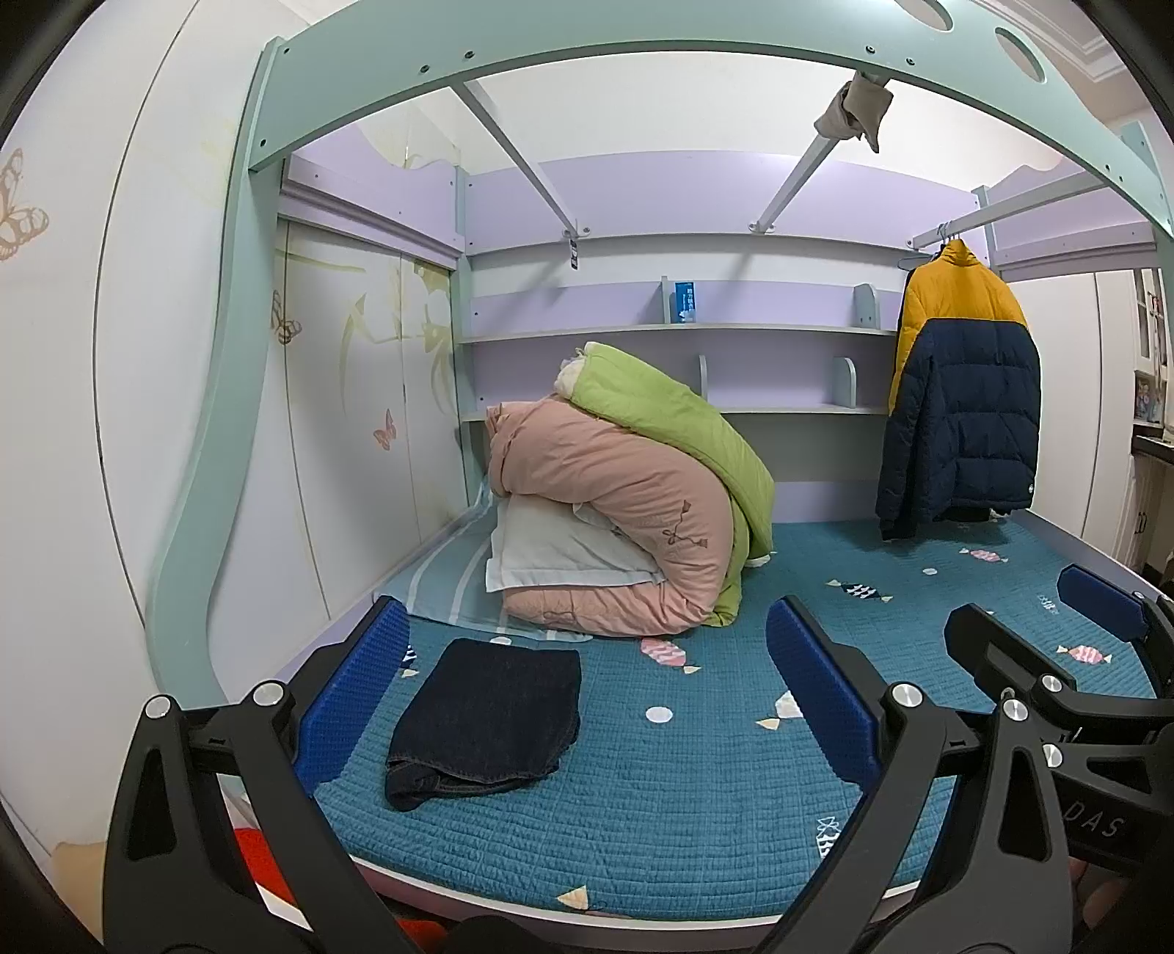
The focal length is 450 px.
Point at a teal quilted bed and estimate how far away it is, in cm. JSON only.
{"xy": [698, 823], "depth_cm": 41.4}
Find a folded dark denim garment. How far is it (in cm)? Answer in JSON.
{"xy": [489, 716], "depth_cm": 56.8}
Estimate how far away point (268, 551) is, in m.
0.618
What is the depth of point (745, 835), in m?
0.380
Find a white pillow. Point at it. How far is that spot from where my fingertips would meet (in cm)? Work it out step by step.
Where the fingertips would meet: pixel (586, 588), depth ≈ 13.1 cm
White pillow: pixel (558, 551), depth ≈ 86.4 cm
Ahead = object depth - fingertip depth = 86.4 - 13.1 = 73.3 cm
Right of the fingertips ≈ -5.6 cm
Down from the fingertips ≈ 12.0 cm
Straight-line distance = √(ahead² + right² + down²) = √(73.3² + (-5.6)² + 12.0²) = 74.5 cm
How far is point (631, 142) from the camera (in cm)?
116.1
